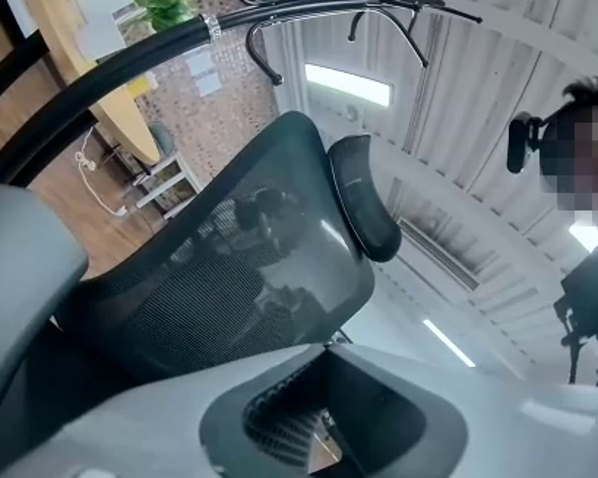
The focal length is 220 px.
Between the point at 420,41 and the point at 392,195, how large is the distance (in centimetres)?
197.7

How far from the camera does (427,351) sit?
3440 mm

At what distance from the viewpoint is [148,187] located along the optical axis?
8.362ft

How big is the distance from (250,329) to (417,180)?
8.317 feet

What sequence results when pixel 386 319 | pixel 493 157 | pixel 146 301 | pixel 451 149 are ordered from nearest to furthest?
pixel 146 301, pixel 493 157, pixel 451 149, pixel 386 319

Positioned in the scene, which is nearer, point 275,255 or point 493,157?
point 275,255

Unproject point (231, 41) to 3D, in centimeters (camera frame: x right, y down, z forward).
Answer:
(-87.2, -237.0, 208.4)

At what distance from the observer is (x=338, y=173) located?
43.2 cm

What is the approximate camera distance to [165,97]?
6.910 feet

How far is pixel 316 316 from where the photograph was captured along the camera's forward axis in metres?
0.469

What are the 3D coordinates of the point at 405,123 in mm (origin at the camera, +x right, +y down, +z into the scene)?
(1169, -1290, 2095)

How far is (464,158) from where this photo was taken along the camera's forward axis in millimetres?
1757

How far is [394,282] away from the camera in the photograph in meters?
3.978

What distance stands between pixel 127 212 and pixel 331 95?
2.766m

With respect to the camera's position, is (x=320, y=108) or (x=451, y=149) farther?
(x=320, y=108)

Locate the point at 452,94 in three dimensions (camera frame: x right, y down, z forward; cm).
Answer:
(134.8, -130.0, 146.6)

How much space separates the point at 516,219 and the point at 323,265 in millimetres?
2380

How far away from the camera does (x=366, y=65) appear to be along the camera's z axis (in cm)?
193.5

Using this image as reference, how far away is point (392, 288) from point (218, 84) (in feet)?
14.347

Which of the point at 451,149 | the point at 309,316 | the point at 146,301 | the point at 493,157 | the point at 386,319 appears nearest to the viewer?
the point at 146,301

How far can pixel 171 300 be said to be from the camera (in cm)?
28.2

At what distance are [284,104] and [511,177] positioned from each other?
120.27 inches

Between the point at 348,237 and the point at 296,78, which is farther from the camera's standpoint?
the point at 296,78
